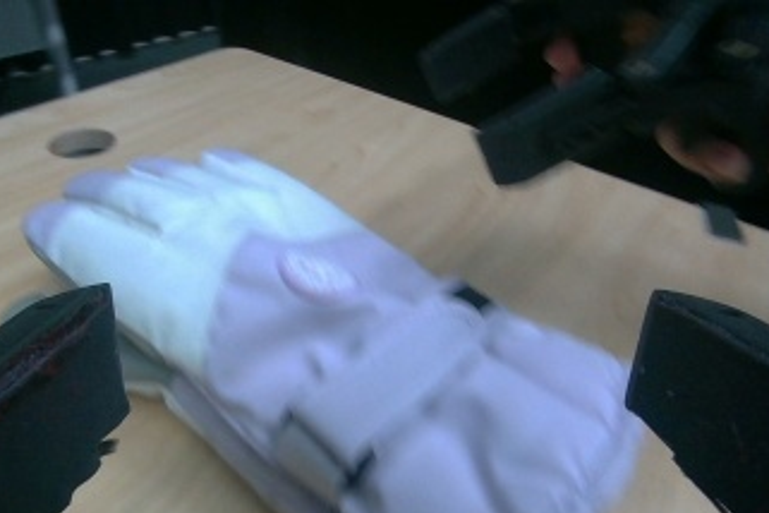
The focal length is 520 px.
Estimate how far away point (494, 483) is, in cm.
14.5
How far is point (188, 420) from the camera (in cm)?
21.1
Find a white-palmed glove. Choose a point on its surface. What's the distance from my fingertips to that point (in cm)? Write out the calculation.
Where the fingertips would meet: pixel (370, 322), depth ≈ 11.4 cm
White-palmed glove: pixel (415, 418), depth ≈ 15.7 cm
Ahead = object depth - fingertip depth = 15.7 - 11.4 = 4.3 cm
Right of the fingertips ≈ 1.7 cm
Down from the fingertips ≈ 3.2 cm
Straight-line distance = sqrt(ahead^2 + right^2 + down^2) = sqrt(4.3^2 + 1.7^2 + 3.2^2) = 5.6 cm
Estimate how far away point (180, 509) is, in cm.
19.8
